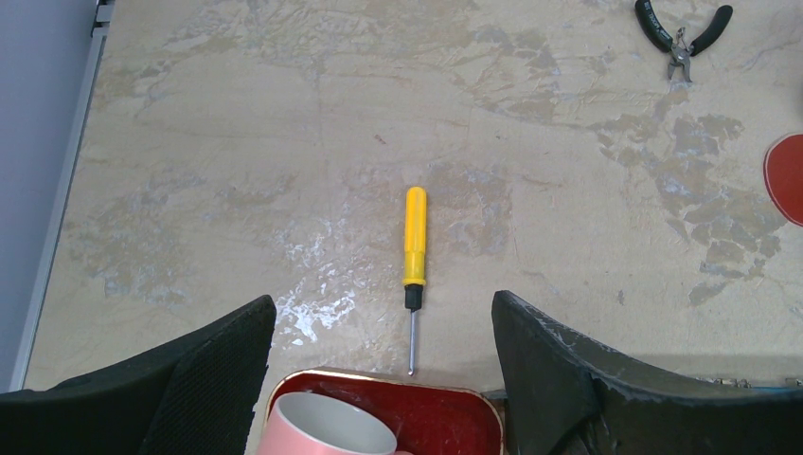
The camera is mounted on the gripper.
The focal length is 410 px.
Judging by eye, the salmon pink mug is 245 mm from the camera.
In this image, the salmon pink mug sits on the gripper's left.
The remaining forward travel before the fingers are even with the yellow screwdriver is 102 mm.
To line up with the yellow screwdriver, the gripper must shift right.
